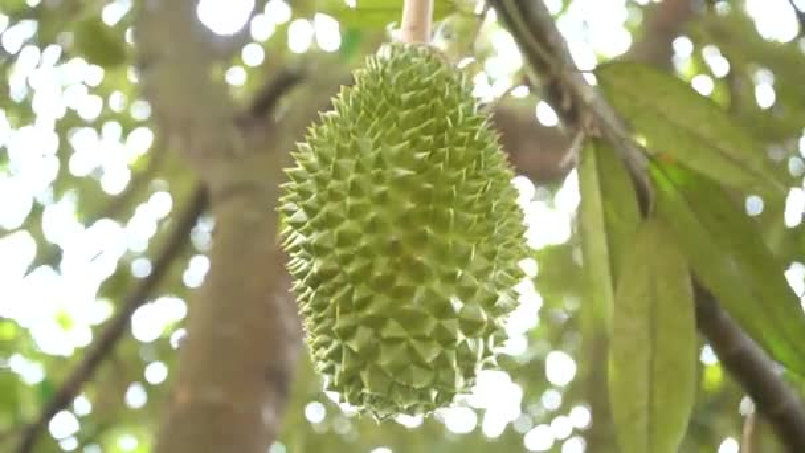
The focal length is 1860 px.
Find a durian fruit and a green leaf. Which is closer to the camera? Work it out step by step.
Durian fruit: at (403, 235), depth: about 110.5 cm
Green leaf: at (604, 223), depth: about 124.6 cm
Depths: 110.5 < 124.6
Closer to the camera: durian fruit
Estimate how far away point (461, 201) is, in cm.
111.5
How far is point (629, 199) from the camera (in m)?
1.233
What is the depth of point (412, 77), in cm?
115.7
